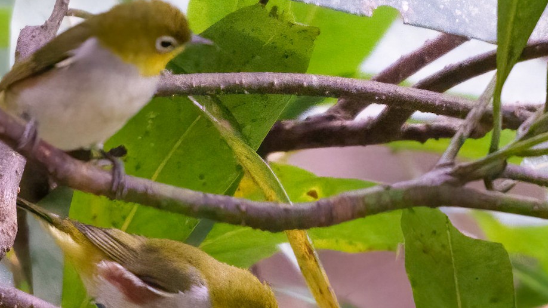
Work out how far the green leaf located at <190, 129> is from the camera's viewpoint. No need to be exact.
35 centimeters
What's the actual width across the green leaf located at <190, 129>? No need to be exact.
4 centimeters
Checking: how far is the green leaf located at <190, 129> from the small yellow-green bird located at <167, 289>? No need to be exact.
6 centimeters
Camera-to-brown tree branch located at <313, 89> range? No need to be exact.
33 centimeters
